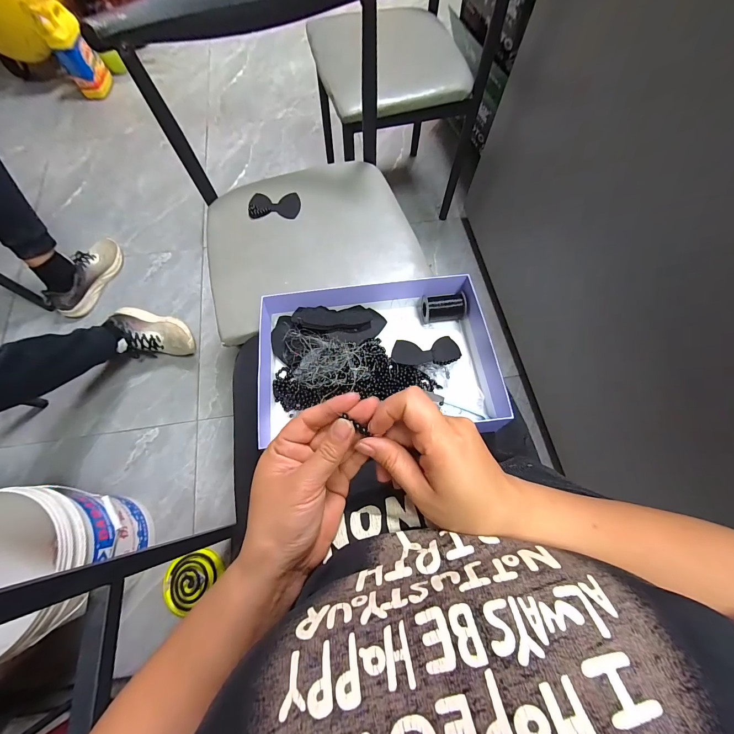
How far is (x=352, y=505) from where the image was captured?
0.28 m

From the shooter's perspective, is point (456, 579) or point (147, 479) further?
point (147, 479)

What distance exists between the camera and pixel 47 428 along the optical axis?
924mm

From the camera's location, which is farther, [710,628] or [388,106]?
[388,106]

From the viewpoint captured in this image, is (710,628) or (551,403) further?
(551,403)

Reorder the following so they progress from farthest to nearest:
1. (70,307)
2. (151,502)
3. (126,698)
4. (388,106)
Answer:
(70,307)
(151,502)
(388,106)
(126,698)

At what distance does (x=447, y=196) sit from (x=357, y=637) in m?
1.17

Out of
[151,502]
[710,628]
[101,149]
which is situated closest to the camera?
[710,628]

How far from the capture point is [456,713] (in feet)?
0.45

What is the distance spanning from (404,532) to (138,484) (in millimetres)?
911

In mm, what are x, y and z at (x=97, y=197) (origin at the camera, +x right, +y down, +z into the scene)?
(-1006, -631, 1218)

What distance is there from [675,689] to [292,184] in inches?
29.83

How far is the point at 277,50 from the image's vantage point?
4.941 ft

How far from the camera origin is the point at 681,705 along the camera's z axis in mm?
127

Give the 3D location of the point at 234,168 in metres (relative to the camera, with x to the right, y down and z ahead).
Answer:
(-0.505, -0.760, 1.247)

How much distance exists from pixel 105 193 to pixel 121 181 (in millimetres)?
80

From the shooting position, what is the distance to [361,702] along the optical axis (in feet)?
0.47

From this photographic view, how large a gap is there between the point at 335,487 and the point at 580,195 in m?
0.89

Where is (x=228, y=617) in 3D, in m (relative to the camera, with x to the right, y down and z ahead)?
(-0.088, 0.160, 0.208)

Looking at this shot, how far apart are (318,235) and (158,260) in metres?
0.82

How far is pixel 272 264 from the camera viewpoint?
0.58 metres

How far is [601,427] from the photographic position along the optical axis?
66.2cm

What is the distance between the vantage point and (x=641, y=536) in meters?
0.22
